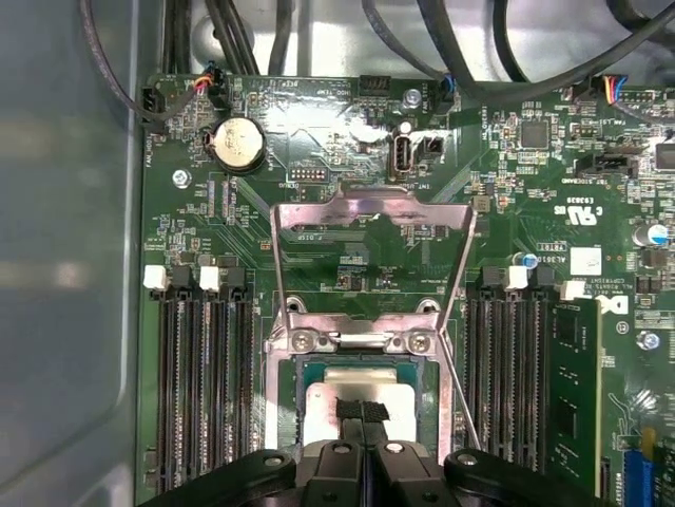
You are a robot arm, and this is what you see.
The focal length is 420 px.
Of the surface at (60, 283) and the surface at (634, 250), nearest the camera position is the surface at (60, 283).
In the depth comparison of the surface at (52, 337) and the surface at (145, 150), the closer one is the surface at (52, 337).
The z-distance from the camera to the cpu seen at (319, 419) is 6.4 inches.
The camera is separated from the motherboard seen at (317, 138) by 6.9 inches.
The camera's distance to the surface at (423, 169) comes out to 6.9 inches.
In camera coordinates, the surface at (602, 482) has a depth of 6.4 inches.
The depth of the surface at (111, 112) is 6.0 inches.
